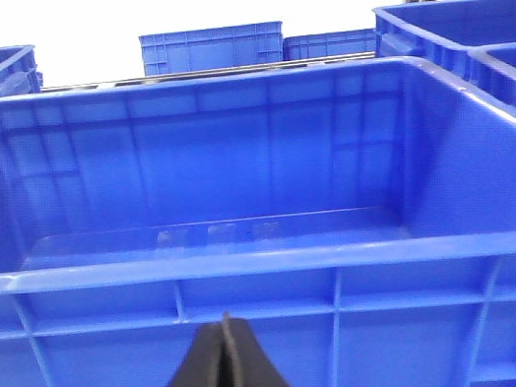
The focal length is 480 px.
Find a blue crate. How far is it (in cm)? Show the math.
Pixel: (254, 43)
Endpoints: (143, 55), (282, 41)
Size in pixels = sqrt((282 - 143)**2 + (55 - 41)**2) = 140 px
Real size ~ 39.0 cm
Distance = focal length * real size / size in pixels = 480 * 39.0 / 140 = 133.7 cm
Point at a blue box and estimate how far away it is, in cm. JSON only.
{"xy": [338, 43], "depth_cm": 161.2}
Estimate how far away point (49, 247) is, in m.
0.519
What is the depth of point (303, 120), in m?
0.476
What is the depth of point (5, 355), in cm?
22.2
